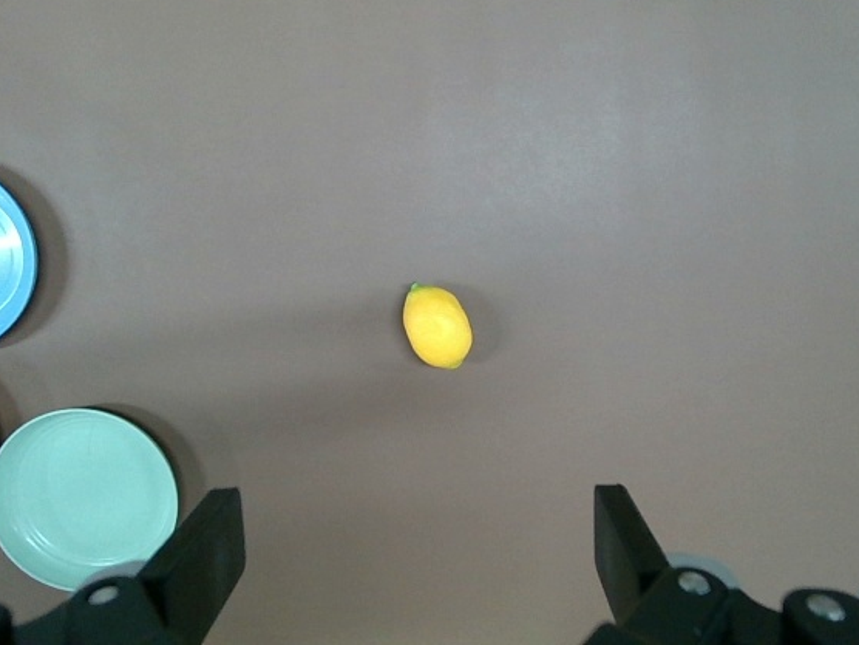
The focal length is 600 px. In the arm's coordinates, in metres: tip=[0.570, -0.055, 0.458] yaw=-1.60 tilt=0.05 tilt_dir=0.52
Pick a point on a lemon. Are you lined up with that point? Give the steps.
Lemon: pixel (436, 324)
Where the gripper would land: (454, 304)
Offset right in the picture ≈ -0.017 m
Offset up in the picture ≈ -0.018 m
Picture right, in the arm's axes = (cos(yaw), sin(yaw)) = (cos(-1.60), sin(-1.60)) = (-0.029, -1.000)
Picture up, in the arm's axes = (-sin(yaw), cos(yaw)) = (1.000, -0.029)
Move = offset right · picture right + offset up · picture up = -0.017 · (-0.029, -1.000) + (-0.018) · (1.000, -0.029) = (-0.018, 0.018) m
Target = tip + move = (0.570, -0.055) + (-0.018, 0.018) = (0.552, -0.037) m
Distance to move = √((-0.018)² + 0.018²) = 0.025 m
Lined up (within 0.02 m)? 0.025 ≥ 0.02, so no
